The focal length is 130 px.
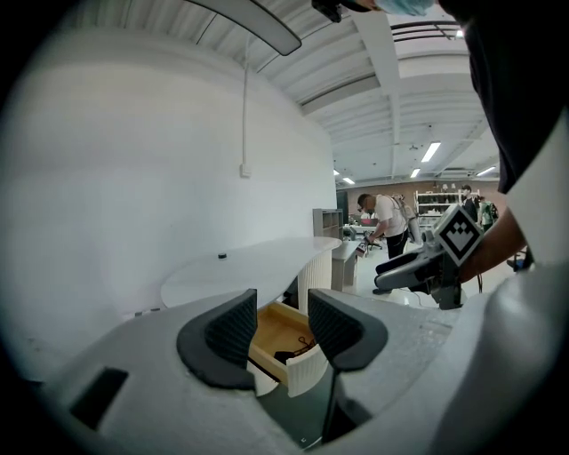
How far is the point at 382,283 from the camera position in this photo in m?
0.180

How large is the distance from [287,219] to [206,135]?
1.012m

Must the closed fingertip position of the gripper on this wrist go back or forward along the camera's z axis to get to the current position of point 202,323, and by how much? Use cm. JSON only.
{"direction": "back", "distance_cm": 5.2}

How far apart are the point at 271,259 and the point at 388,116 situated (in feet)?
9.988

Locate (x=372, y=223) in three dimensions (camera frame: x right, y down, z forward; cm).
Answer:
(275.0, -5.1, 378.5)

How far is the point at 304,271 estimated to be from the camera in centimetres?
102.0

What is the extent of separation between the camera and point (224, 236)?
2.843 feet

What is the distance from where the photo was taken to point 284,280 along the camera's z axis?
1.526 ft

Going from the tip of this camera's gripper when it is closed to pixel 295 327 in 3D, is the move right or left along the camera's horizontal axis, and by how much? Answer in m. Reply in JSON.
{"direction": "right", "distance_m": 0.033}

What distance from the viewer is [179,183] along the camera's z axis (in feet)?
2.101

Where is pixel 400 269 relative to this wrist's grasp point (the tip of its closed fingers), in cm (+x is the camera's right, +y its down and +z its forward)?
(17.0, 1.6, 5.4)

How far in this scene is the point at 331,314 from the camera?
0.265 feet

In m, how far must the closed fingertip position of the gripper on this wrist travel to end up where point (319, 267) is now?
0.942

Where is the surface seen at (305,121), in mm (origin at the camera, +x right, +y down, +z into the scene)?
(300, -1578, 1722)

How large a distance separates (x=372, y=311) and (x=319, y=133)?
2707 mm

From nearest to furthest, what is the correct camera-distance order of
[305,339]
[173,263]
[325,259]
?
[305,339] < [173,263] < [325,259]

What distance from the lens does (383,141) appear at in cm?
255.5

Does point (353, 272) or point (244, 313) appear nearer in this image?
point (244, 313)

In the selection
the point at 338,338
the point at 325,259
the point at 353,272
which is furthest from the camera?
the point at 353,272

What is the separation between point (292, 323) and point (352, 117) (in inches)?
119.05

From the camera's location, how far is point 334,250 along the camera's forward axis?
1.877 metres

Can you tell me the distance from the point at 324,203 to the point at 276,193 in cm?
111.9

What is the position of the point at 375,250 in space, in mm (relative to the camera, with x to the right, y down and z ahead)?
(2949, 823, 3872)

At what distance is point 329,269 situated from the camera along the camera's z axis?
103.3 cm

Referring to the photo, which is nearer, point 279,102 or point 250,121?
point 250,121

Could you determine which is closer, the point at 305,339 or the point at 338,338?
the point at 338,338

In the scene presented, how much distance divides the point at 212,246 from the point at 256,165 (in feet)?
2.402
